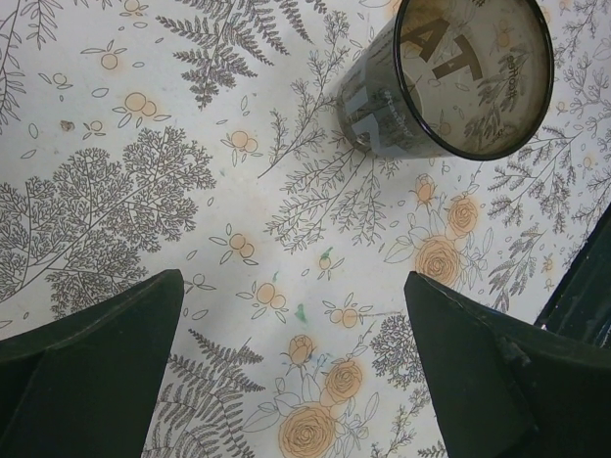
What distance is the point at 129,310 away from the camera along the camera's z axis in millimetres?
103

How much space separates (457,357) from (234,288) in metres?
0.152

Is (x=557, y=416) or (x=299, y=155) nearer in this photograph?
(x=557, y=416)

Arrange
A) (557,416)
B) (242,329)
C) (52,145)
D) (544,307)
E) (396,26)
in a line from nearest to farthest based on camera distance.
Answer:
1. (557,416)
2. (396,26)
3. (52,145)
4. (242,329)
5. (544,307)

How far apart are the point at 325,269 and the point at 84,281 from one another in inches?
5.52

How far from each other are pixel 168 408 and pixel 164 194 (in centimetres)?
12.4

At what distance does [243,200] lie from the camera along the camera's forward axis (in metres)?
0.231

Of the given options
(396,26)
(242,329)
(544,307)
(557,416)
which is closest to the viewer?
(557,416)

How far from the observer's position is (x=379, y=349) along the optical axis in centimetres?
26.5

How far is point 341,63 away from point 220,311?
0.175 metres

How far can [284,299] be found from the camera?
0.791ft

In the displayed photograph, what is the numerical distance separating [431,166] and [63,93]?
232mm

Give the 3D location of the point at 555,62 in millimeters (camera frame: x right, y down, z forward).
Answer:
(203, -135, 313)

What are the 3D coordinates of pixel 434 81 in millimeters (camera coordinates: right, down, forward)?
(82, -94, 246)

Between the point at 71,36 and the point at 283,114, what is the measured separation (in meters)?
0.120

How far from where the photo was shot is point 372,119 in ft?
0.645

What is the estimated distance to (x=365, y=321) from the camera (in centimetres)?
26.1

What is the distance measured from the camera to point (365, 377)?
262 millimetres

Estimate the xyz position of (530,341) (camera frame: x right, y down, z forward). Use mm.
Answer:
(48, 24, 82)

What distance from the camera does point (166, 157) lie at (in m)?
0.215

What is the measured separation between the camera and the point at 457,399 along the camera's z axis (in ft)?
0.337

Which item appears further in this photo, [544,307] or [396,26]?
[544,307]

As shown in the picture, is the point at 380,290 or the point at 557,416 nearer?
the point at 557,416
